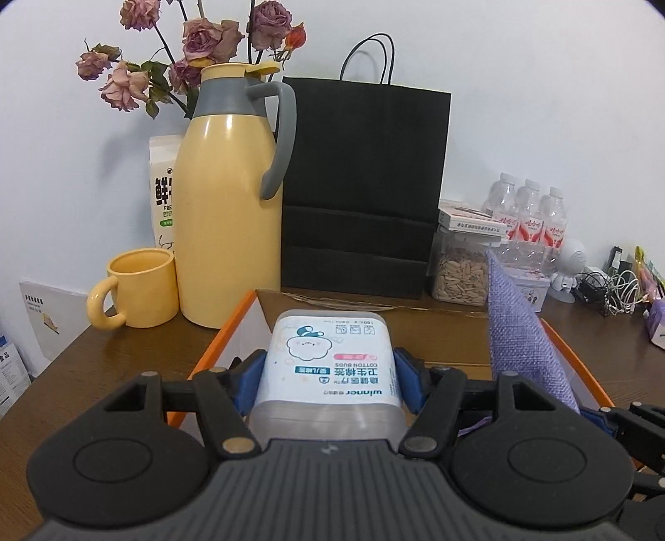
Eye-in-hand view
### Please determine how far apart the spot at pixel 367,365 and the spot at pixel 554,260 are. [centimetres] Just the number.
60.9

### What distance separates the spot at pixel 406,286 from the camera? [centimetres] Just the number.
48.4

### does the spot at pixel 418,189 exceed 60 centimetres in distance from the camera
no

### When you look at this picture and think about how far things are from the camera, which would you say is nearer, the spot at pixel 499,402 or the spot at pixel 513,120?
spot at pixel 499,402

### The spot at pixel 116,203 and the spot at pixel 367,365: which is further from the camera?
spot at pixel 116,203

